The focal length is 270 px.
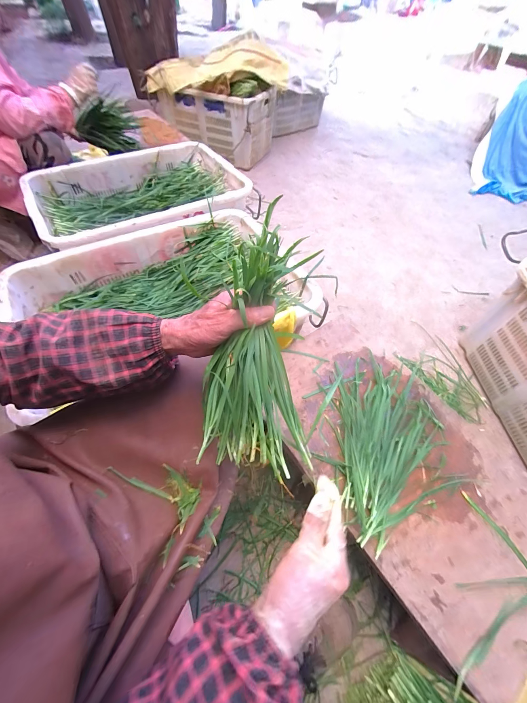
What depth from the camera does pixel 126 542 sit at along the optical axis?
31.4cm

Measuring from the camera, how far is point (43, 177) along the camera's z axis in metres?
0.90

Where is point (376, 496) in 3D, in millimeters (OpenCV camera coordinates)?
(198, 255, 468)

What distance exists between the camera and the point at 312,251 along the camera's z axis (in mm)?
1374

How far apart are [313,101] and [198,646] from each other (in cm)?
280.8

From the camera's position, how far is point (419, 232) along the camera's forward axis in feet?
4.85

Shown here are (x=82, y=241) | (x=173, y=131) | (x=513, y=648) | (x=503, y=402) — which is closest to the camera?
(x=513, y=648)

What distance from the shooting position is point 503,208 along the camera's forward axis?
1.60 m

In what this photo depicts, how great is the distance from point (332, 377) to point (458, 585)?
402mm

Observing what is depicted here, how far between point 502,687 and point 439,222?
179.3 cm

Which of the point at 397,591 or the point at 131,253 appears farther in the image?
the point at 131,253

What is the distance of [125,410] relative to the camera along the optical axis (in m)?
0.42

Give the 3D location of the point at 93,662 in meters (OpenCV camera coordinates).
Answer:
(-0.171, 0.313, 0.267)

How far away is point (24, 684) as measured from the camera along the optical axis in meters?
0.18

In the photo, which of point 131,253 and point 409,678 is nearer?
point 409,678

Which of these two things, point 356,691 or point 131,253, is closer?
point 356,691

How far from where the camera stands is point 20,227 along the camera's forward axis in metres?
1.03

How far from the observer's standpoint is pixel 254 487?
0.74m

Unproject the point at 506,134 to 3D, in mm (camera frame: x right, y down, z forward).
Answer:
(1536, -1368, 1676)

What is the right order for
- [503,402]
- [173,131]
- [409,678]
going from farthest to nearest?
1. [173,131]
2. [503,402]
3. [409,678]

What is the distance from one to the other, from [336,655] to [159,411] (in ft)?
2.04

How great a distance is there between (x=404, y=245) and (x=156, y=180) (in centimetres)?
121.6

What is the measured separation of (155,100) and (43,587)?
2.19m
